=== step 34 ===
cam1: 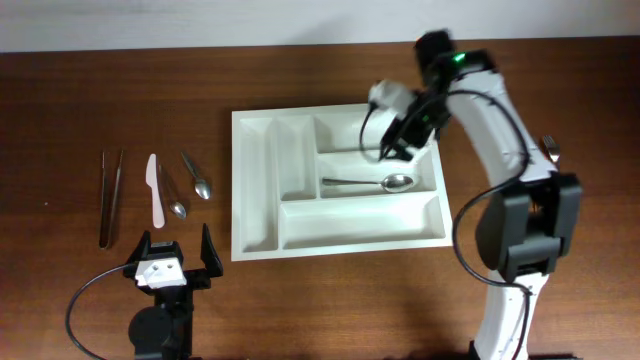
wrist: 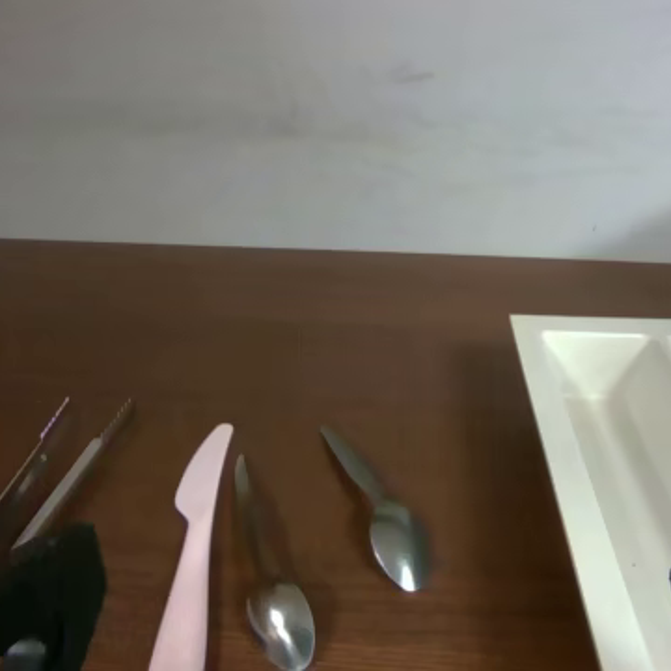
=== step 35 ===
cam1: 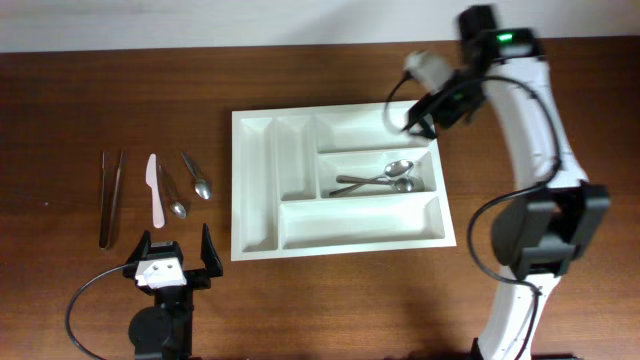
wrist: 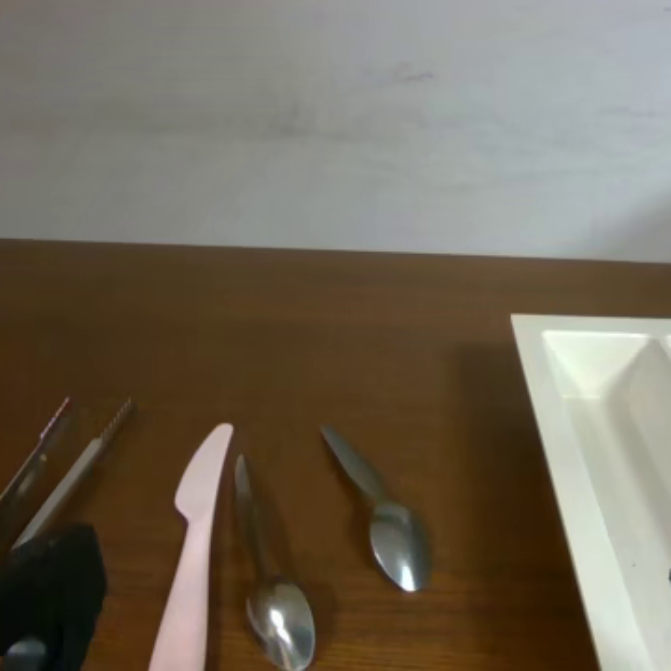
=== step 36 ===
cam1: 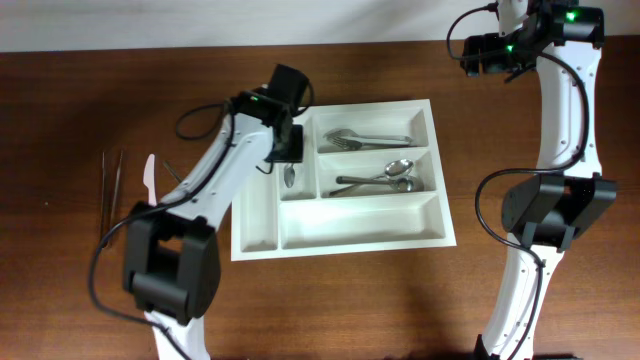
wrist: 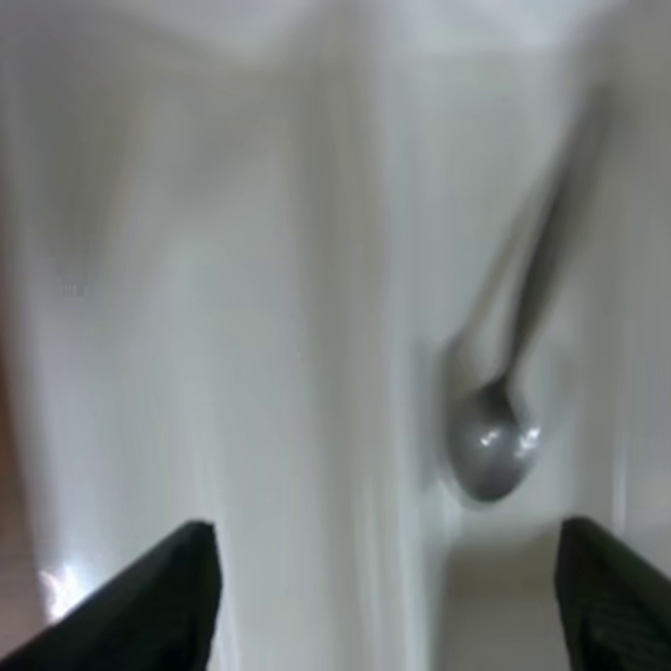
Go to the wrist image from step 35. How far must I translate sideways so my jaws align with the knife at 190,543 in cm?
10.1 to the left
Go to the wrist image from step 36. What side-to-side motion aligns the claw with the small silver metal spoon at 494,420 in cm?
3.3 to the right
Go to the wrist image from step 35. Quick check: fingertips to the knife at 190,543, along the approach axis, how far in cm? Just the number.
15.4
